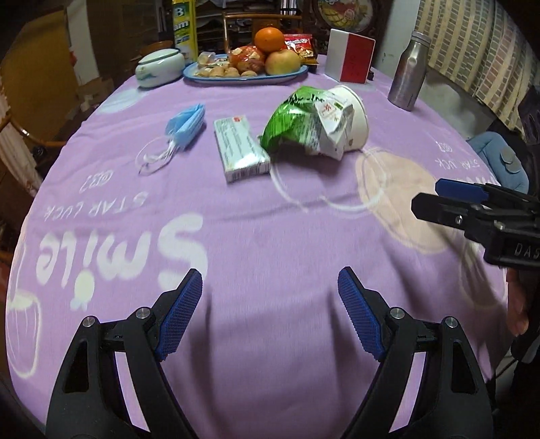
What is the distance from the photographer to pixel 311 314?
13.4cm

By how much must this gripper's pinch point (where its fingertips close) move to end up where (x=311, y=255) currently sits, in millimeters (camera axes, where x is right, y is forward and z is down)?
(33, 31, -3)

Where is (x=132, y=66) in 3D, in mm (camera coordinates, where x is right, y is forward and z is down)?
(-1268, 1208, -1384)

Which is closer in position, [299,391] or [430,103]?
[299,391]

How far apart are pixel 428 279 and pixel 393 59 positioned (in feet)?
5.934

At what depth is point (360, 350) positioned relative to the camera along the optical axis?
0.384ft

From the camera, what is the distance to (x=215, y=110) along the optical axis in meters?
0.295

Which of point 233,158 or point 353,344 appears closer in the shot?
point 353,344

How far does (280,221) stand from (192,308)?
0.345 feet

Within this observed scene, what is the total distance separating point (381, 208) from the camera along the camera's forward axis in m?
0.192

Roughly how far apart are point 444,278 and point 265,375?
0.614 ft

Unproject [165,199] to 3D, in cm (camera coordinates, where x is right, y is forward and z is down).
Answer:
(-10.4, 18.7, -1.6)

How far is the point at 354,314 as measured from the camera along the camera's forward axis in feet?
0.295

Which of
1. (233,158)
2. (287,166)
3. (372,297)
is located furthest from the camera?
(287,166)

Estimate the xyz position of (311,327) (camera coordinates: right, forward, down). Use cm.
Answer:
(2.9, 12.8, 7.8)

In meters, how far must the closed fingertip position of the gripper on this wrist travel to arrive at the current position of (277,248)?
0.035

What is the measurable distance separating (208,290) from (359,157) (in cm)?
22.5

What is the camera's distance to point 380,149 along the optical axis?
0.256 meters

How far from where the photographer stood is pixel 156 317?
7.2cm

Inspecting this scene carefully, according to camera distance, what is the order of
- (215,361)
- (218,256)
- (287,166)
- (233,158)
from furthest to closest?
1. (287,166)
2. (233,158)
3. (218,256)
4. (215,361)

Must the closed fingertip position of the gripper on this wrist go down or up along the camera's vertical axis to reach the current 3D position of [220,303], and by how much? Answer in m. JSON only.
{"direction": "down", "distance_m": 0.027}

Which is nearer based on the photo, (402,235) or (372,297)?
(372,297)

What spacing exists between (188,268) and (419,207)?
6.86 inches

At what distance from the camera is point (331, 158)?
23.2 cm

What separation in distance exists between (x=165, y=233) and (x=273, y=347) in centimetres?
12.7

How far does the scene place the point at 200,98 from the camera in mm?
327

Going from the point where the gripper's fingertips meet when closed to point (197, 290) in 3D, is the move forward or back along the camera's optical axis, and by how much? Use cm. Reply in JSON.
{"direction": "back", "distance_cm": 2.0}
